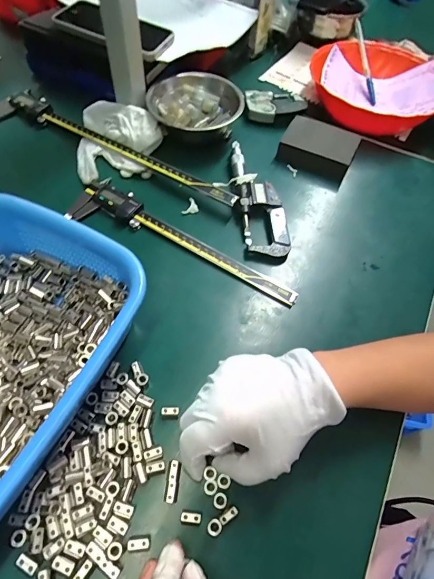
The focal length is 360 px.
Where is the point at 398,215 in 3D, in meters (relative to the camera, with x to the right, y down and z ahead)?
(0.226, -0.092, 0.442)

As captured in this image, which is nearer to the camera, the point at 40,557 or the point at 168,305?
the point at 40,557

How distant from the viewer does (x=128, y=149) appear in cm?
46.3

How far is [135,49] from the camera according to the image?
429 mm

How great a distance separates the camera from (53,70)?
0.528 metres

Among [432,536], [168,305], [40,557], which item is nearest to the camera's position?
[432,536]

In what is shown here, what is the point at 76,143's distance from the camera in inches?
19.53

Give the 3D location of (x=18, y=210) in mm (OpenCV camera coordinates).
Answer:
(-183, -73, 327)

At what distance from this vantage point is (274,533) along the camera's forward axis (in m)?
0.272

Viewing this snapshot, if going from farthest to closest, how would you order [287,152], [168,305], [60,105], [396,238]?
1. [60,105]
2. [287,152]
3. [396,238]
4. [168,305]

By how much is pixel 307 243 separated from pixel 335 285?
0.062m

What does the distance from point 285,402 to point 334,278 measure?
0.614 ft

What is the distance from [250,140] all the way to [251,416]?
408 mm

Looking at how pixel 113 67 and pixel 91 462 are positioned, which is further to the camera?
pixel 113 67

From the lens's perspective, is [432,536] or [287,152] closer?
[432,536]

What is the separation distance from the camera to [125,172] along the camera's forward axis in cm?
45.6

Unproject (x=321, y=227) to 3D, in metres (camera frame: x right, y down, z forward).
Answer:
(0.127, -0.076, 0.433)

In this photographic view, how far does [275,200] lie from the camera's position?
0.427 metres

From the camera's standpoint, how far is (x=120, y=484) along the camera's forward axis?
271 millimetres

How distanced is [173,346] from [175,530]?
0.482ft

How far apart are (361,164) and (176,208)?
0.879 feet

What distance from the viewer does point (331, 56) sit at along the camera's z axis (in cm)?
58.5

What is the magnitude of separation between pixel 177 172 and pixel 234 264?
0.473ft
